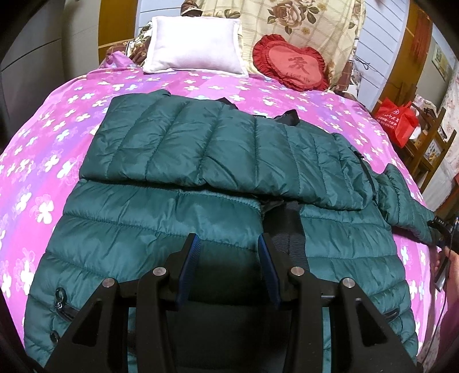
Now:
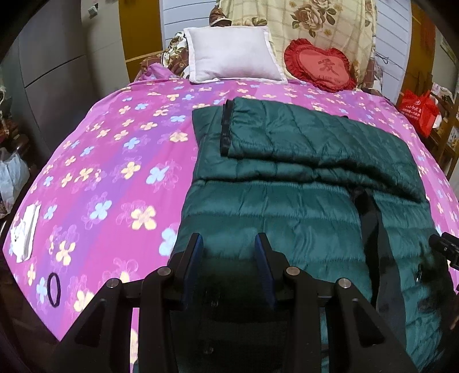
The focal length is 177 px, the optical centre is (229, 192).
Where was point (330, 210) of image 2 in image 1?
[208, 226]
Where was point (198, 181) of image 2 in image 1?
[81, 179]
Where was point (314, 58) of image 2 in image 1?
[285, 54]
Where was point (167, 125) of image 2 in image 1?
[97, 116]
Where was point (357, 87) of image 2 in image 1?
[329, 89]
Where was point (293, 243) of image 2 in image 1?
[138, 263]
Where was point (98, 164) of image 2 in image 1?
[34, 155]
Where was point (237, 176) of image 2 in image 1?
[107, 177]
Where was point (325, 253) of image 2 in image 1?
hidden
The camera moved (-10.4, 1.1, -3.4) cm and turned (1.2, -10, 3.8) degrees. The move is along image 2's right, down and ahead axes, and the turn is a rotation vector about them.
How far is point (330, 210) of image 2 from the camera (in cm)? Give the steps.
Match in image 1: (208, 226)
Lens distortion: too large to triangulate
Depth ≈ 17.7 cm
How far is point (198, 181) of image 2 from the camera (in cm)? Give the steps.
Match in image 1: (81, 179)
Lens distortion: too large to triangulate
Depth ≈ 20.7 cm
